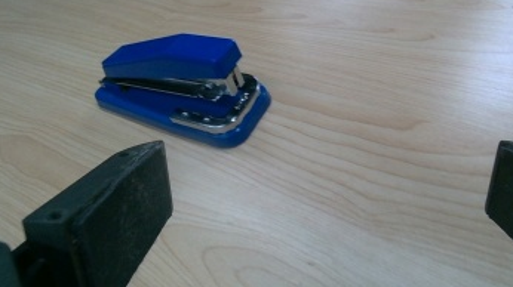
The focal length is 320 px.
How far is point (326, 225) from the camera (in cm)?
16.6
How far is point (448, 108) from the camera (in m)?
0.21
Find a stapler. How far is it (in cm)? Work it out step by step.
Pixel: (174, 83)
Endpoints: (109, 56), (267, 106)
Span in pixels = sqrt((267 - 109)**2 + (106 - 56)**2) = 166 px
Actual span ~ 12.0 cm
Distance from the camera = focal length * actual span / span in pixels = 320 * 12.0 / 166 = 23.1 cm
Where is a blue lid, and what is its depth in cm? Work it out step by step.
Pixel: (183, 56)
Endpoints: (171, 36), (171, 77)
Span in pixels = 77 - 36 = 41 px
Actual span ~ 2.6 cm
Distance from the camera = focal length * actual span / span in pixels = 320 * 2.6 / 41 = 20.3 cm
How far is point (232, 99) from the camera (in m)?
0.21
